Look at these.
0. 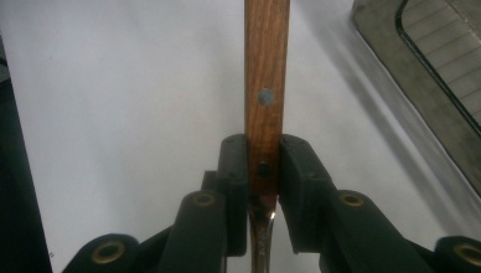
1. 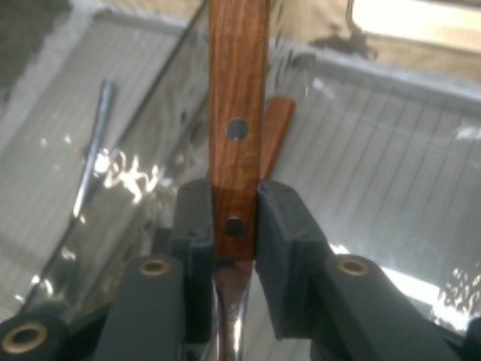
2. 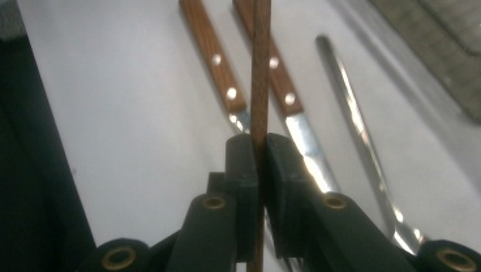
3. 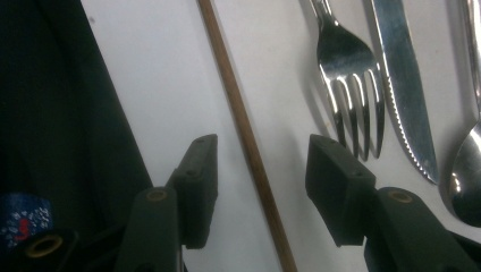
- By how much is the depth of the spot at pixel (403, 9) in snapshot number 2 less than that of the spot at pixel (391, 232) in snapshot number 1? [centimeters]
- 2.8 centimeters
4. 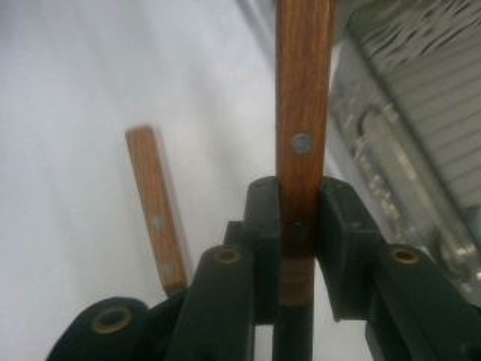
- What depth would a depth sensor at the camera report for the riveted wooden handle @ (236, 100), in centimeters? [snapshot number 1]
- 8.1 centimeters
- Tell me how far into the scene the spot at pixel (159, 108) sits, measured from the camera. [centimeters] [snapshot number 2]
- 18.7 centimeters
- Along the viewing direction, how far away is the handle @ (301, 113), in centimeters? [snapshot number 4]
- 7.6 centimeters
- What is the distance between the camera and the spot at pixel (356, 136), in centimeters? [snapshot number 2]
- 17.9 centimeters
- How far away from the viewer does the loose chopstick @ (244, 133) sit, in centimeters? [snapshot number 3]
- 12.2 centimeters
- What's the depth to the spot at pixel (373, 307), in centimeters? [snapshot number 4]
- 7.0 centimeters
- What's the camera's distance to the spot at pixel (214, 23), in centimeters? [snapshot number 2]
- 20.6 centimeters
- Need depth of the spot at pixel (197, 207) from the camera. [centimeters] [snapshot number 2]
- 6.9 centimeters
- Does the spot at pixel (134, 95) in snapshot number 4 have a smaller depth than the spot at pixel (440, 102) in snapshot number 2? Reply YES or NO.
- NO
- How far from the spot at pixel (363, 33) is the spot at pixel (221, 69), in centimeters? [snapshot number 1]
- 17.9 centimeters
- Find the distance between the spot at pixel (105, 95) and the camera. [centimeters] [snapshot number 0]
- 18.5 centimeters
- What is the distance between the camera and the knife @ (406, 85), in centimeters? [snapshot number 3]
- 11.6 centimeters
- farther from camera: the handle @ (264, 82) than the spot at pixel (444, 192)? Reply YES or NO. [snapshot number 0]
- NO
